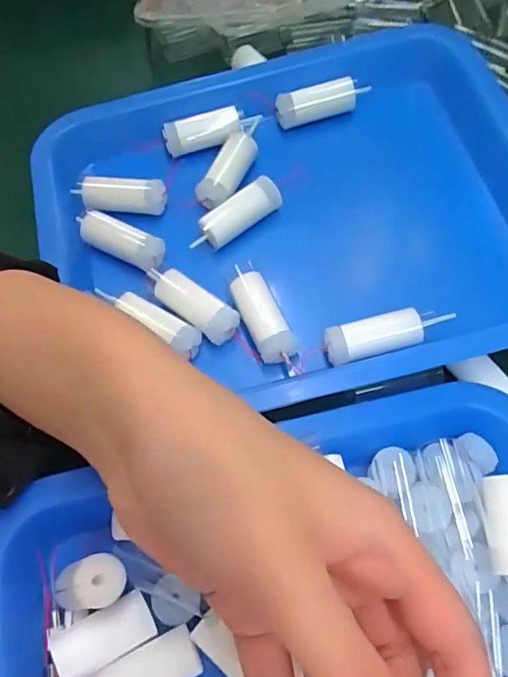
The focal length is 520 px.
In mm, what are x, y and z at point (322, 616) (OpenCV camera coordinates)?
(17, 70, 128)

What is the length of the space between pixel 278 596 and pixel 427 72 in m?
0.341

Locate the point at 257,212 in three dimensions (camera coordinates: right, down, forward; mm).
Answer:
(2, -74, 306)

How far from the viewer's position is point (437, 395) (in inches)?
9.84

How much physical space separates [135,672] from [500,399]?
8.06 inches

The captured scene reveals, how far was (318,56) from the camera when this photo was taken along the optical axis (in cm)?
33.8

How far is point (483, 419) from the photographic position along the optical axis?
24.9 cm

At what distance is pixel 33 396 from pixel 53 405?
10 millimetres

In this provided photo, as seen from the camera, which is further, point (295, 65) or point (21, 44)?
point (21, 44)

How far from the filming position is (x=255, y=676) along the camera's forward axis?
0.157 m

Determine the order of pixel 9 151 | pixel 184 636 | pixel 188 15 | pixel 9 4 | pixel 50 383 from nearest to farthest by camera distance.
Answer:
pixel 50 383 < pixel 184 636 < pixel 188 15 < pixel 9 4 < pixel 9 151

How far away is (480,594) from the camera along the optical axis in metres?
0.224

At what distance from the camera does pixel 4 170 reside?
0.713m

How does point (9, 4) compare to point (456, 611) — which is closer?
point (456, 611)

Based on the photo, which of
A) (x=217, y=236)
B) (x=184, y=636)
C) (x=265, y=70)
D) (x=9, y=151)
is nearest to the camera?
(x=184, y=636)

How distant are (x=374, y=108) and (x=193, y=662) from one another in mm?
338

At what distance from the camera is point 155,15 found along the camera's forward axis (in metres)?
0.373

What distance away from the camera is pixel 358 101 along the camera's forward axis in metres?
0.346

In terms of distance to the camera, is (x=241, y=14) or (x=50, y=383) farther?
(x=241, y=14)

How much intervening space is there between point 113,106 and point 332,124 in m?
0.143

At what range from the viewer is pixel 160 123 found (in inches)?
13.24

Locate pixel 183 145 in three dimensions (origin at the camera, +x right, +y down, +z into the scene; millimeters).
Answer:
(-46, -124, 335)

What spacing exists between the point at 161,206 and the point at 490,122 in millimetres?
234
